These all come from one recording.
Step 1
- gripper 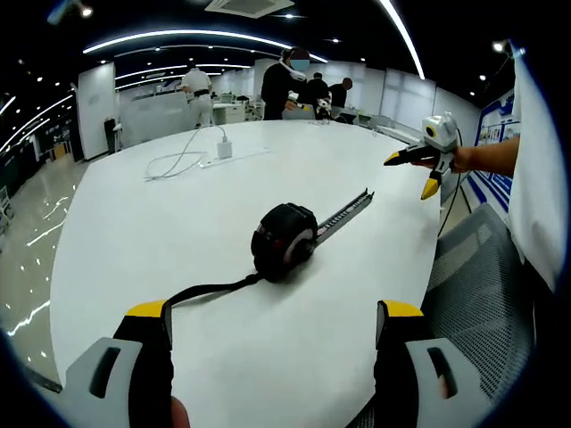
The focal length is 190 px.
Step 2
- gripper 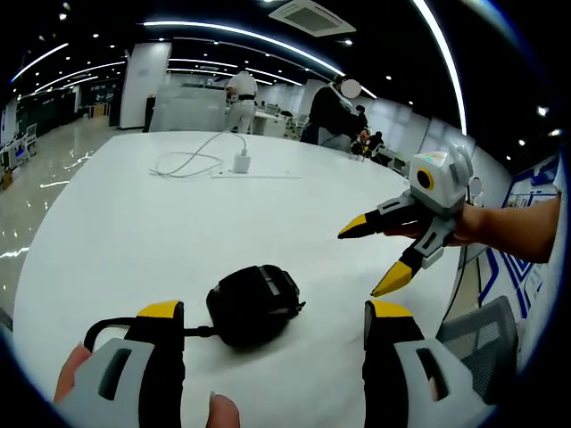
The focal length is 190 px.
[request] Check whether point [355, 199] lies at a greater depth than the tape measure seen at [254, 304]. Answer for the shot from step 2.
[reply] yes
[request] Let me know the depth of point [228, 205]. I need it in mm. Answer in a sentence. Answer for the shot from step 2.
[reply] The depth is 378mm.
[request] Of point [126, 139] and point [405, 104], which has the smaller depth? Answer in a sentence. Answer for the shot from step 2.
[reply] It looks like point [126, 139] is nearer.
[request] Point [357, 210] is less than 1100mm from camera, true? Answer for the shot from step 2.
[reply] yes
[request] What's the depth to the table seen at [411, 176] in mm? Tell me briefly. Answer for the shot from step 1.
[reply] 623mm, roughly.
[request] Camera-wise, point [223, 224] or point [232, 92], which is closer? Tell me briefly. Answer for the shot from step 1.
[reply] Looks like point [223, 224].
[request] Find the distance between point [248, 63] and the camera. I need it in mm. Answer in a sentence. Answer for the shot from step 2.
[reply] I'd say 4555mm.
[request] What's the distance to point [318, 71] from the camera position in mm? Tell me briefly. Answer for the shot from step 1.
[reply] Around 4893mm.
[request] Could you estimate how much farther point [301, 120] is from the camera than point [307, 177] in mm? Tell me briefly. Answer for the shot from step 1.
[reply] Around 974mm, I think.
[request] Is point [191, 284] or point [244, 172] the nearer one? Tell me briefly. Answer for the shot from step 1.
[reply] Point [191, 284].
